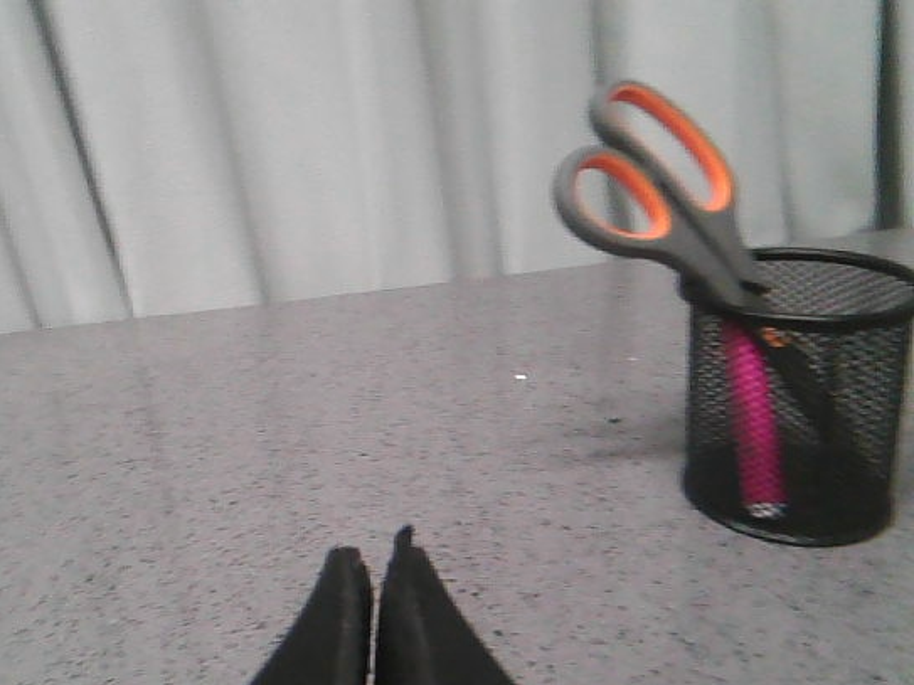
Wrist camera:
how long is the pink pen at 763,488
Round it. The longest measurement of the pink pen at 763,488 is around 8 cm.
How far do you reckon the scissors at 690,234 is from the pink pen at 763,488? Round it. The scissors at 690,234 and the pink pen at 763,488 sit about 10 cm from each other.
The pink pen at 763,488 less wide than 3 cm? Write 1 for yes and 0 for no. 1
